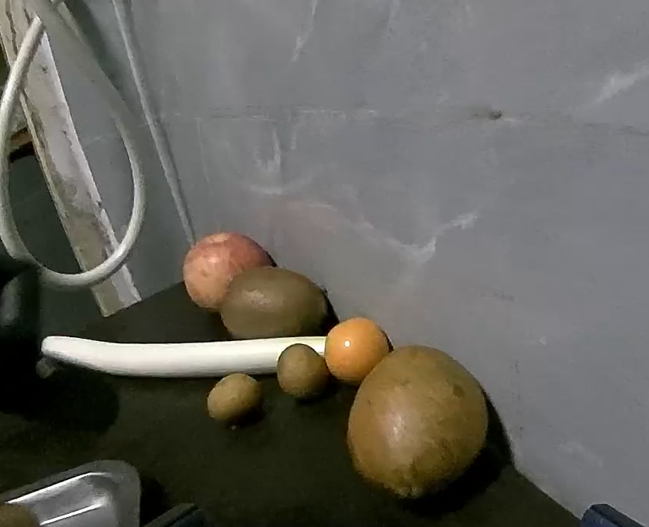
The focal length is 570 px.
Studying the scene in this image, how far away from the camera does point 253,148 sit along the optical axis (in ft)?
1.229

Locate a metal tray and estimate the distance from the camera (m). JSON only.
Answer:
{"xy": [79, 498], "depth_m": 0.261}

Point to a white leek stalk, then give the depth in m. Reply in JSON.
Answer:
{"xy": [172, 356], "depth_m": 0.344}

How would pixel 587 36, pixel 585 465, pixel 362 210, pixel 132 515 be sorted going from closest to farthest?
pixel 587 36 < pixel 585 465 < pixel 132 515 < pixel 362 210

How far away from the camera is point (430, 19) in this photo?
0.562 feet

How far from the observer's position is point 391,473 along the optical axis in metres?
0.196

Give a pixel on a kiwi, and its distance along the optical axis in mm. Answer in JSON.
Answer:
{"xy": [273, 300], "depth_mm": 334}

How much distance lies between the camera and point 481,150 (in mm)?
176

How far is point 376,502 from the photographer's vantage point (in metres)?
0.222

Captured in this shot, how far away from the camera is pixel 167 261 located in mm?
755

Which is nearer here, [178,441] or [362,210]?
[362,210]

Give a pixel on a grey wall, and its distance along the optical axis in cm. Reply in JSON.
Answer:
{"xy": [619, 147], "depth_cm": 12.6}

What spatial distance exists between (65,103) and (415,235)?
23.29 inches

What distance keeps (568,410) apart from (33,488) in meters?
0.265

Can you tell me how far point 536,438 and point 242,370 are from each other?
0.178 m

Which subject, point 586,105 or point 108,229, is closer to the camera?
point 586,105

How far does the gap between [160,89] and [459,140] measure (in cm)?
46.8

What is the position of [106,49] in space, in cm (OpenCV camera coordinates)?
(-26.9, -27.0, 64.4)

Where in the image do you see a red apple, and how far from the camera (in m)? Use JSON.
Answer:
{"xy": [222, 268], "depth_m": 0.398}

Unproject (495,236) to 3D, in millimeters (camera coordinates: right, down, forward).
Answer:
(56, -10, 185)

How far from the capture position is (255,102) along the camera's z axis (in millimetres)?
341

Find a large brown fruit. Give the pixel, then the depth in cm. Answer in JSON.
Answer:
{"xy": [416, 431], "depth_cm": 19.7}

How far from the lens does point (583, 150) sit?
13.7 centimetres
